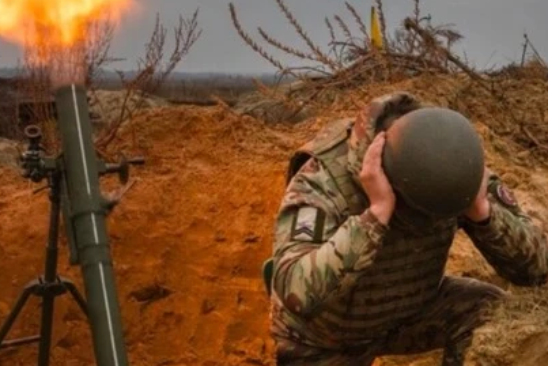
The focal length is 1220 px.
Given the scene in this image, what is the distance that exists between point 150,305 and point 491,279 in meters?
2.27

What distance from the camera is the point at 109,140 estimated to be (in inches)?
341

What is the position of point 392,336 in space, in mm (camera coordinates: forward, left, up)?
(5197, -499, -647)

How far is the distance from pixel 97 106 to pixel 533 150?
520 inches

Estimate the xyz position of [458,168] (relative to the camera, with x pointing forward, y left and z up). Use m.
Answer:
(4.41, -0.67, 0.05)

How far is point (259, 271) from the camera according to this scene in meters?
7.94

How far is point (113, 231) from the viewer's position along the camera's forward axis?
7.96 meters

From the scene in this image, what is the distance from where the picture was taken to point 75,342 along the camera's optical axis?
7879 millimetres

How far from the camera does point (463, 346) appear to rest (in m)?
5.11

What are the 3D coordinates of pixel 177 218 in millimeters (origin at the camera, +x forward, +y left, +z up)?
(8038, 635, -232)

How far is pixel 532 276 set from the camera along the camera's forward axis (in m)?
5.04

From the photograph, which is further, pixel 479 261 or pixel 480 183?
pixel 479 261

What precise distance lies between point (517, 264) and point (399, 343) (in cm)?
63

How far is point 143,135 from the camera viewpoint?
28.5ft

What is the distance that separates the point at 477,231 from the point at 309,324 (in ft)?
2.51

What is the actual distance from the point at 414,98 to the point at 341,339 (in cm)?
102

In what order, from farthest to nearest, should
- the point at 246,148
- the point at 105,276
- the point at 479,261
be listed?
the point at 246,148 > the point at 479,261 > the point at 105,276

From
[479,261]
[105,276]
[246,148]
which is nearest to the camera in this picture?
[105,276]

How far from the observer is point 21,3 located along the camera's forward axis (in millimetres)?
5169

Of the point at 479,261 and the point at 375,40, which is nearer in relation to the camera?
the point at 479,261

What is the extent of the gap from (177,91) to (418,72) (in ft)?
103

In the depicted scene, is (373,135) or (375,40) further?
(375,40)

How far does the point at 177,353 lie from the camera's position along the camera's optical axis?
7.99m
